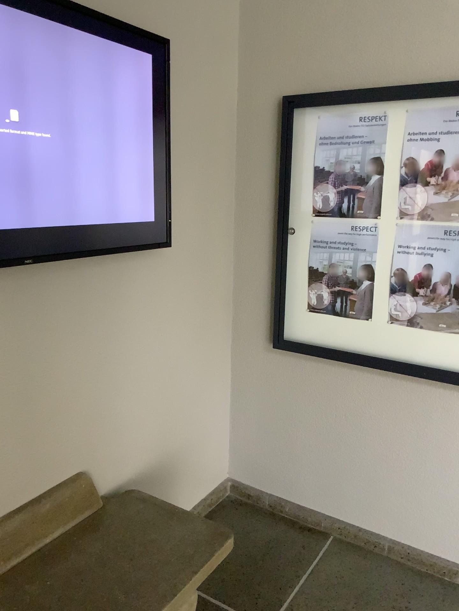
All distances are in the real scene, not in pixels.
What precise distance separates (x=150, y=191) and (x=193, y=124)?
1.52ft

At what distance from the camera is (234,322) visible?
2582 millimetres

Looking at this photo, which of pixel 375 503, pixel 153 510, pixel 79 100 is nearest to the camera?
pixel 79 100

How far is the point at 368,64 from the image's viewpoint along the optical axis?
2002mm

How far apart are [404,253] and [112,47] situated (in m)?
1.32

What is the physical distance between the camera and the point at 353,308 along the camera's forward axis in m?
2.22

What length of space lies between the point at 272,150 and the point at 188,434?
4.51 feet

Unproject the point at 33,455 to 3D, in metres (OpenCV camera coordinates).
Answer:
(-0.63, 0.51, 1.65)

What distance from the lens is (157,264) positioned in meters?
2.06

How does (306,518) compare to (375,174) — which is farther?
(306,518)

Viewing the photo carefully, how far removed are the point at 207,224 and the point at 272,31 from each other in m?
0.88

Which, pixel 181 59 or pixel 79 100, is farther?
pixel 181 59

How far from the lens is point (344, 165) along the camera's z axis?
2127 millimetres

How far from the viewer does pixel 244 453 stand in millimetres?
2688

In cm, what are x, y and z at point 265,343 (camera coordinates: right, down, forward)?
(18, 22, 249)

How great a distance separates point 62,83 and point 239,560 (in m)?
1.98

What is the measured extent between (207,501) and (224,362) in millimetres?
726

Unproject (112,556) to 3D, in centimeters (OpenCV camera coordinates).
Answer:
(-37, 81, 160)

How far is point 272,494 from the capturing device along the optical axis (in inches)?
103

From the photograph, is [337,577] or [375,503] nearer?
[337,577]

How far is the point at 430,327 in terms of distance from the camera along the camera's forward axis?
2.03 m

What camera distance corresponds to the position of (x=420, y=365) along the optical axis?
2090 millimetres

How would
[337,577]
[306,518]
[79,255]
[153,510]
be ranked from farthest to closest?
[306,518] > [337,577] > [153,510] > [79,255]
